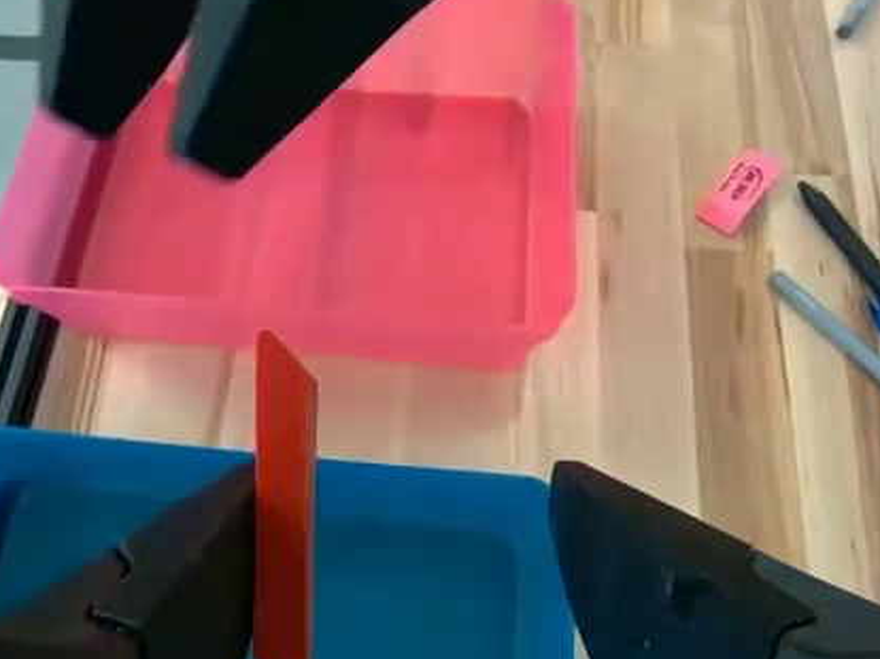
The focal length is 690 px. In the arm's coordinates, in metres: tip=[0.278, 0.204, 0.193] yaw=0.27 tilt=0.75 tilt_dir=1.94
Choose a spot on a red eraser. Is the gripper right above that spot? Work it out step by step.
Red eraser: pixel (753, 171)
Going straight down, the gripper lands at: (430, 601)
Error right in the image ≈ 0.177 m
Error up in the image ≈ 0.213 m
Image right, in the arm's axes = (cos(yaw), sin(yaw)) = (cos(0.27), sin(0.27)) = (0.964, 0.267)
Image up, in the arm's axes = (-sin(yaw), cos(yaw)) = (-0.267, 0.964)
Move = error right * image right + error up * image up = 0.177 * (0.964, 0.267) + 0.213 * (-0.267, 0.964) = (0.114, 0.253) m
Goal = tip + move = (0.278, 0.204) + (0.114, 0.253) = (0.392, 0.457) m
Distance to move = sqrt(0.114^2 + 0.253^2) = 0.277 m
Lined up (within 0.02 m)? 0.277 >= 0.02, so no
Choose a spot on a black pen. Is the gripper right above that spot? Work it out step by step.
Black pen: pixel (872, 273)
Going straight down, the gripper lands at: (430, 601)
Error right in the image ≈ 0.221 m
Error up in the image ≈ 0.150 m
Image right, in the arm's axes = (cos(yaw), sin(yaw)) = (cos(0.27), sin(0.27)) = (0.964, 0.267)
Image up, in the arm's axes = (-sin(yaw), cos(yaw)) = (-0.267, 0.964)
Move = error right * image right + error up * image up = 0.221 * (0.964, 0.267) + 0.150 * (-0.267, 0.964) = (0.173, 0.204) m
Goal = tip + move = (0.278, 0.204) + (0.173, 0.204) = (0.451, 0.408) m
Distance to move = sqrt(0.173^2 + 0.204^2) = 0.267 m
Lined up (within 0.02 m)? 0.267 >= 0.02, so no
